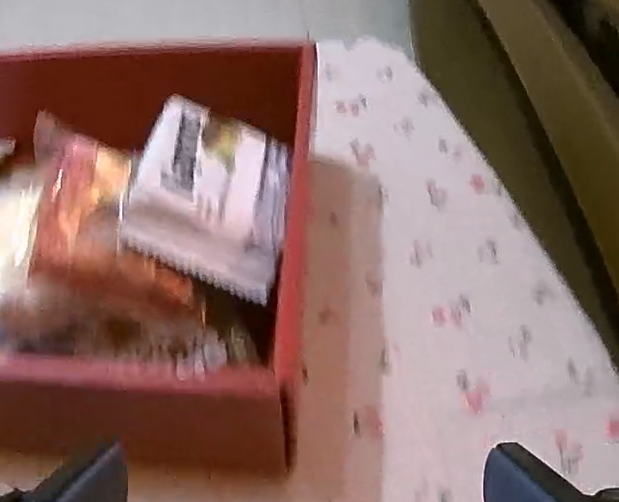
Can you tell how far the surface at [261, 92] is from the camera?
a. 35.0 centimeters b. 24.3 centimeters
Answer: a
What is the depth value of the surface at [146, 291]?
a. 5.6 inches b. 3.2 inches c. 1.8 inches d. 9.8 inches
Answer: d
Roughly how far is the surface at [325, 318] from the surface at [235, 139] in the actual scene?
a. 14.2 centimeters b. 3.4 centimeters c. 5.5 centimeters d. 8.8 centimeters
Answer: d
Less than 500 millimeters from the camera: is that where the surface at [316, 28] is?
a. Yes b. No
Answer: b
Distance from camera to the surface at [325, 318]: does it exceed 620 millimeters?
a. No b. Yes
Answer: a
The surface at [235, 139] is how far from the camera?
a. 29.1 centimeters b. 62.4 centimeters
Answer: a
